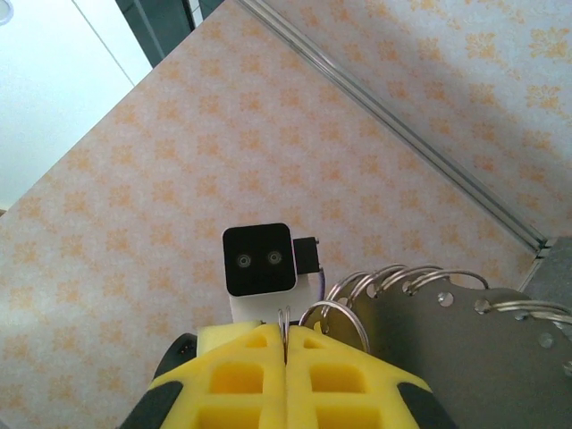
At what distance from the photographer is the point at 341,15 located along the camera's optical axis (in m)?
0.689

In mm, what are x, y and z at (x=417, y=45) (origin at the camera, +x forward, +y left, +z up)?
(621, -230, 298)

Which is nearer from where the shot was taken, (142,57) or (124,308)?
(124,308)

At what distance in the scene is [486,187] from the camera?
2.620 feet

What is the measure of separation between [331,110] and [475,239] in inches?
17.85

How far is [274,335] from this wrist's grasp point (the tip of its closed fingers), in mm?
12

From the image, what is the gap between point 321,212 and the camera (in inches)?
31.15

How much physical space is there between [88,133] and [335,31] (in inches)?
23.06

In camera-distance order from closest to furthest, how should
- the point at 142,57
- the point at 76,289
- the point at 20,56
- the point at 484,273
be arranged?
the point at 76,289
the point at 484,273
the point at 20,56
the point at 142,57

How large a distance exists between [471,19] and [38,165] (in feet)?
7.917

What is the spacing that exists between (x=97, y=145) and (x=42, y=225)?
0.677 feet

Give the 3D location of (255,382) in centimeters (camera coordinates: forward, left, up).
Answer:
(7.2, 0.7, -3.5)

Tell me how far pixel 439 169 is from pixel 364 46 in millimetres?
328

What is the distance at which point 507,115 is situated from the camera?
0.608 metres

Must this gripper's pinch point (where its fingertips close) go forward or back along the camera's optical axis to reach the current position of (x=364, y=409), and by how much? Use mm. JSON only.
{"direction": "back", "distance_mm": 35}

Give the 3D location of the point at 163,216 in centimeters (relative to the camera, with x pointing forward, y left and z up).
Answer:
(75.9, 27.5, -1.1)

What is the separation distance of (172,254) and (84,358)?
27.0 cm

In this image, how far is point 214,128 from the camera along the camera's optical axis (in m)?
0.796

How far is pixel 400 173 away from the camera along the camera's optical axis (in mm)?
820

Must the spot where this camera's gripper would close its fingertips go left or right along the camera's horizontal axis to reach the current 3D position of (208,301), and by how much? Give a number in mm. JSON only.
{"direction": "left", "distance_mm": 172}

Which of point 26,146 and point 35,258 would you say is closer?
point 35,258

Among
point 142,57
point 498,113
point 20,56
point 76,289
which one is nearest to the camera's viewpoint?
point 498,113

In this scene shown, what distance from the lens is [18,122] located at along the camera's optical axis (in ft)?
6.032

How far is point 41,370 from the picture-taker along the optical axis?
27.42 inches

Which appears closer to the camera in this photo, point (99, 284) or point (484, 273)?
point (99, 284)

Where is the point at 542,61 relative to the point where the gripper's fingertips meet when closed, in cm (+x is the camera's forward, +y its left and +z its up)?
(40.0, -35.9, 24.9)

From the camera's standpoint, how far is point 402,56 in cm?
66.5
